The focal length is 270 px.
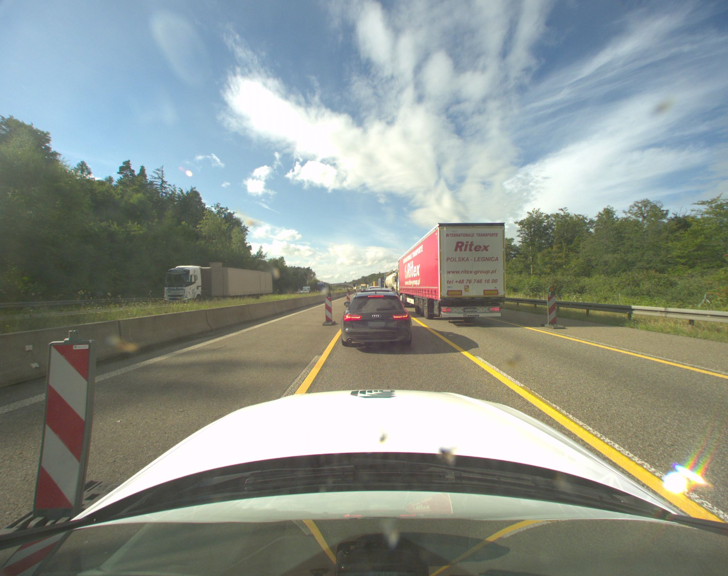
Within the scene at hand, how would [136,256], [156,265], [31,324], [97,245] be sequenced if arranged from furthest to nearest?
[156,265] > [136,256] > [97,245] > [31,324]

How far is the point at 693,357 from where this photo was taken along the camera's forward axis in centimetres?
555

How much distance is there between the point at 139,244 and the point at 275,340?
125 ft

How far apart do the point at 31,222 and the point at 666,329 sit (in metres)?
38.1

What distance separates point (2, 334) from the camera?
16.3ft

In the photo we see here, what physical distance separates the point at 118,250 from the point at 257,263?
40.6m

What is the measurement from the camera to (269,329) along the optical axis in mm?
10540

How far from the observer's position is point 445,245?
405 inches

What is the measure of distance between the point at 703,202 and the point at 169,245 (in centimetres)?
6632

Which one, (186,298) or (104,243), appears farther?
(104,243)

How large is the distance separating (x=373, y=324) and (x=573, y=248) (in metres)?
90.5

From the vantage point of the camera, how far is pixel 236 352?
264 inches

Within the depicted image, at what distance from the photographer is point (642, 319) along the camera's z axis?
9415mm

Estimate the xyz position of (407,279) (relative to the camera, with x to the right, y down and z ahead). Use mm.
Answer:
(2695, -441, 18850)

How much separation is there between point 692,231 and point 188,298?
5452 centimetres

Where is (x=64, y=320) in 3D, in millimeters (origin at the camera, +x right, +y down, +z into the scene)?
(-6945, 773, 6201)

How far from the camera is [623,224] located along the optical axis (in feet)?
181

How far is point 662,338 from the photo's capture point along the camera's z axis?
24.5 ft

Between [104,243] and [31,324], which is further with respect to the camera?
[104,243]

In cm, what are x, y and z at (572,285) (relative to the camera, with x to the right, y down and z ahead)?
(1879, -12, 2520)

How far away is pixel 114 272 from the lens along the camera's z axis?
1240 inches

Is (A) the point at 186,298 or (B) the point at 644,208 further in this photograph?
(B) the point at 644,208

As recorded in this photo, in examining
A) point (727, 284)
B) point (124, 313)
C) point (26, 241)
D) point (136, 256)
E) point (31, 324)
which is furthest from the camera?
point (136, 256)
